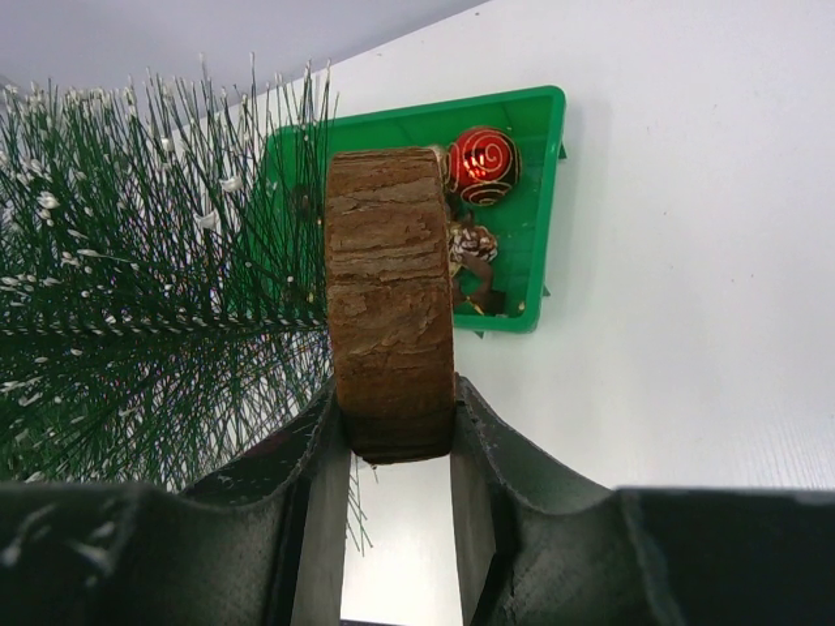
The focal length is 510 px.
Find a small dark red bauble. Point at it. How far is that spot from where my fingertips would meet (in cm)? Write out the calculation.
Where the fingertips would meet: at (404, 386), depth ≈ 14.9 cm
Small dark red bauble: at (485, 163), depth ≈ 49.2 cm
Ahead = object depth − fingertip depth = 49.2 − 14.9 = 34.3 cm
Right of the fingertips ≈ 7.0 cm
Down from the fingertips ≈ -16.8 cm
Total distance = √(ahead² + right² + down²) = √(34.3² + 7.0² + (-16.8)²) = 38.8 cm
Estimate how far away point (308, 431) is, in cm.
10.0
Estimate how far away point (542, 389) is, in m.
0.47
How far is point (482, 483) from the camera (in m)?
0.08
